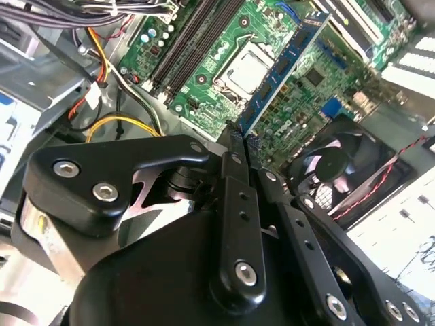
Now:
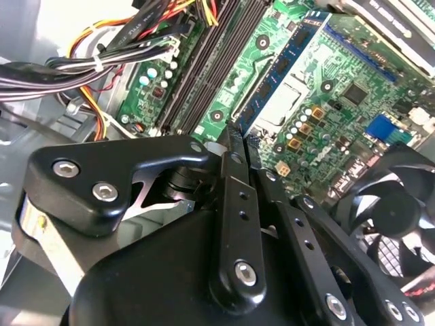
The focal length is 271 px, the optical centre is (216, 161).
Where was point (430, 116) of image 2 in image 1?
[369, 100]
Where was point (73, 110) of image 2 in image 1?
[83, 51]
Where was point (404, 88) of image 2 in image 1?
[353, 77]
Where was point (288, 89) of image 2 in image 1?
[261, 64]
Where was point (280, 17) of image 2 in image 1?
[259, 3]
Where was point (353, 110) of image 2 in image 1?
[312, 90]
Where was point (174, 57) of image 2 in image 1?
[172, 21]
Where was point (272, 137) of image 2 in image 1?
[245, 104]
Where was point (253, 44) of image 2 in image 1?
[236, 22]
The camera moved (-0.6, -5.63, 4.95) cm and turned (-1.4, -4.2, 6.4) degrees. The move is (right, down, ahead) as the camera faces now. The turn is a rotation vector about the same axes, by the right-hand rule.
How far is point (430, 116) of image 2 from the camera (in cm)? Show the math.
Same point in image 1: (369, 100)
Lens distortion: small
Corrected for the turn = (369, 100) rotated by (1.4, 4.2, -6.4) degrees = (389, 71)
Shift in y = 71 - 116 = -45 px
Pixels from centre = 71 - 161 = -90 px
Depth = (focal length * move down - pixels from centre * move ahead) / shift = (271 * (-5.63) - (-90) * 4.95) / (-45) = (-1525.73 - (-445.5)) / (-45) = -1080.23 / (-45) = 24.0 cm
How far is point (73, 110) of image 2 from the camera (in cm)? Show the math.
Same point in image 1: (83, 51)
Lens distortion: small
Corrected for the turn = (83, 51) rotated by (1.4, 4.2, -6.4) degrees = (94, 61)
Shift in y = 61 - 110 = -49 px
Pixels from centre = 61 - 161 = -100 px
Depth = (focal length * move down - pixels from centre * move ahead) / shift = (271 * (-5.63) - (-100) * 4.95) / (-49) = (-1525.73 - (-495)) / (-49) = -1030.73 / (-49) = 21.0 cm
